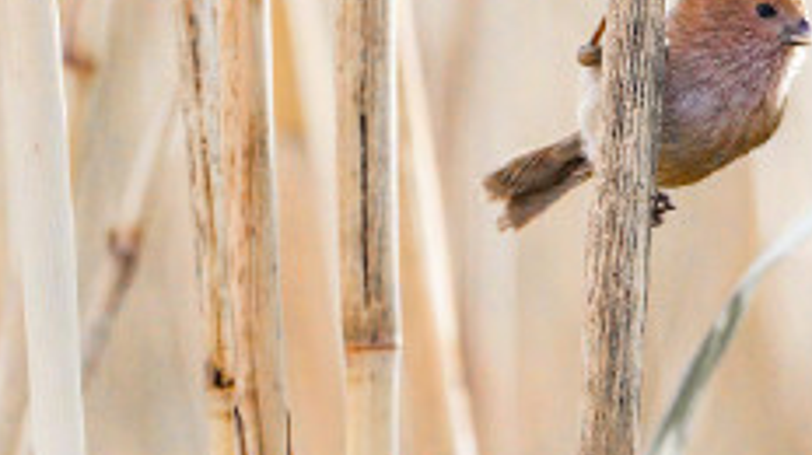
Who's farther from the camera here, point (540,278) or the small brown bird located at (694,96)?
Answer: Point (540,278).
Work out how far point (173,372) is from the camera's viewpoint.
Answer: Approx. 4.1 feet.
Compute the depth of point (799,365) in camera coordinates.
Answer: Approx. 4.2 feet.
